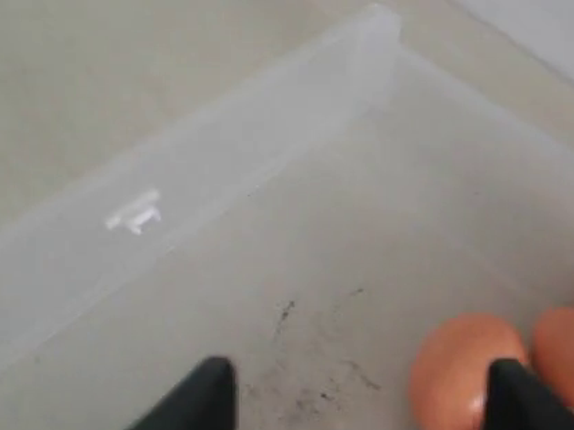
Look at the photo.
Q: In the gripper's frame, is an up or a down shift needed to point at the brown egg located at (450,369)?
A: Down.
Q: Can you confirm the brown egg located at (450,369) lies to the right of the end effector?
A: Yes.
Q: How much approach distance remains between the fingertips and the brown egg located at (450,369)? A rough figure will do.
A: 5 in.
